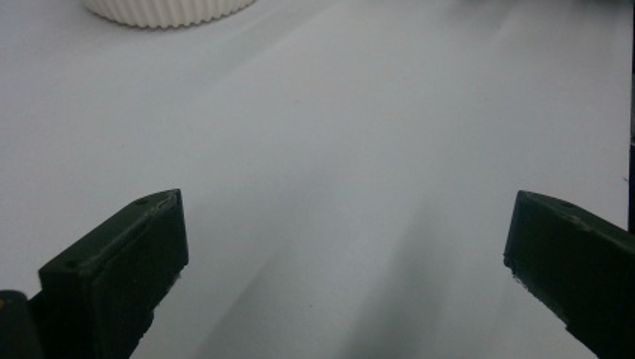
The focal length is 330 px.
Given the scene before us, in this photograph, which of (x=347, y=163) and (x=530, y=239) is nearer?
(x=530, y=239)

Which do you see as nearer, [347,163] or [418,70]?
[347,163]

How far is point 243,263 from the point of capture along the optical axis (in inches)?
5.10

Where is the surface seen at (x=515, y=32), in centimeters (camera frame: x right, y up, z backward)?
(15.4, 11.5, -25.4)

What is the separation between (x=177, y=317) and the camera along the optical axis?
0.380 ft

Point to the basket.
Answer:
[166, 11]

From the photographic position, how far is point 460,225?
14.8cm

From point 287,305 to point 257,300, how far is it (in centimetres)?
1.1

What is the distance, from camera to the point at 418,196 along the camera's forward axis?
0.509 ft

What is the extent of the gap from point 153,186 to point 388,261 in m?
0.109

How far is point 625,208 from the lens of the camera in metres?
0.160

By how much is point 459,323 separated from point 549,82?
0.604 ft

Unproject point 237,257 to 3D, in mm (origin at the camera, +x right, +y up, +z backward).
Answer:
(-32, -31, -131)

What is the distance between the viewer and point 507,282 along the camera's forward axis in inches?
5.24

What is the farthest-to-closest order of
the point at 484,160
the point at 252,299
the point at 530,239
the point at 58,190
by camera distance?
the point at 484,160, the point at 58,190, the point at 252,299, the point at 530,239

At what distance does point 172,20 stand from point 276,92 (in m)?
0.092

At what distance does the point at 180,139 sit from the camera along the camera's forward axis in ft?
0.539

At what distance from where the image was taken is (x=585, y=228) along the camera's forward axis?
0.223 ft
